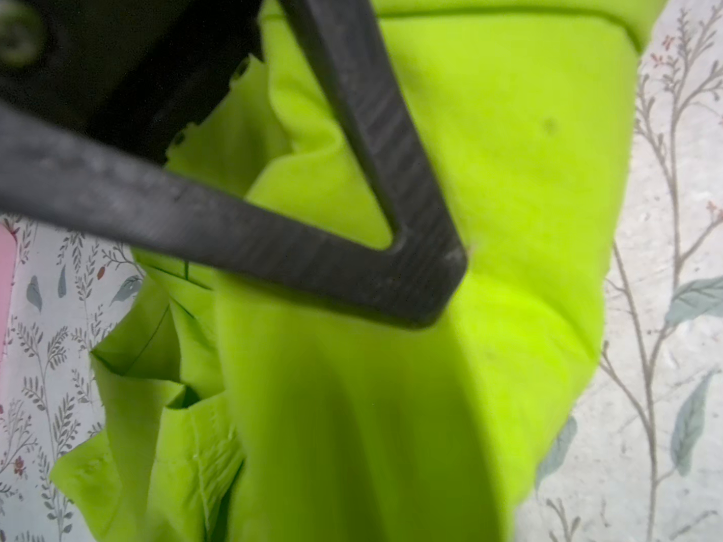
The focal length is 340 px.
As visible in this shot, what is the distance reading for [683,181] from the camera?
99 millimetres

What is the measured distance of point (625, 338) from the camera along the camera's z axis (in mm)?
102

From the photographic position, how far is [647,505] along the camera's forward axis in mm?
94

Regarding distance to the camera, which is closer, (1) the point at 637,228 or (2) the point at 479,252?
(2) the point at 479,252

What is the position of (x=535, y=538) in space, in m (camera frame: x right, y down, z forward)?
(0.059, 0.084, 0.107)

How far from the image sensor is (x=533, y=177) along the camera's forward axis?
0.064 metres

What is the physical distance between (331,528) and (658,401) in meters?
0.103

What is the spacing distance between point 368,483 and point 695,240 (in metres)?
0.117

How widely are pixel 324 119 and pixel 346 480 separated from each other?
61 mm

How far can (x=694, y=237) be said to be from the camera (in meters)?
0.096

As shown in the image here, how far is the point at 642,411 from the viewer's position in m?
0.097

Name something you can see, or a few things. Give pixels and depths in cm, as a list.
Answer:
- shorts (517,134): 6.3 cm

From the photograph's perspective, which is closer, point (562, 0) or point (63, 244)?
point (562, 0)

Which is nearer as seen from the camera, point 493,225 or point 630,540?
point 493,225

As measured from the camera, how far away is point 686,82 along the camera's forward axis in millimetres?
102

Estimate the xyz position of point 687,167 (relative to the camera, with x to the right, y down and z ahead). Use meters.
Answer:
(0.104, -0.031, 0.099)

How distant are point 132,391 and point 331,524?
162mm

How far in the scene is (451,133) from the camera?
63 millimetres
